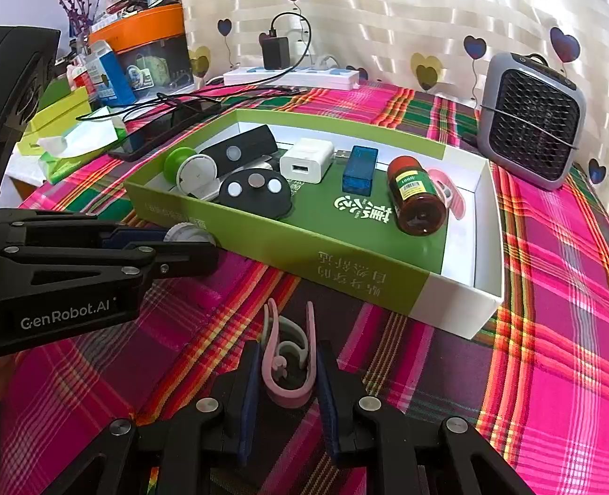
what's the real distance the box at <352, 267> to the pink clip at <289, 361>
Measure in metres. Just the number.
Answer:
0.050
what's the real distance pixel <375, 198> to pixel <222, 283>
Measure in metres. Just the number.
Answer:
0.122
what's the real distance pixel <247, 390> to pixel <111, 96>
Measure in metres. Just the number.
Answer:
0.700
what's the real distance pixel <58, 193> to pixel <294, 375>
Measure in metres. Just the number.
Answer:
0.352
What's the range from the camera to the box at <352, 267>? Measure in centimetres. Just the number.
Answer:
13.1
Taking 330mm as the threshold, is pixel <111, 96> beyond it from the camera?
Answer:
Yes.
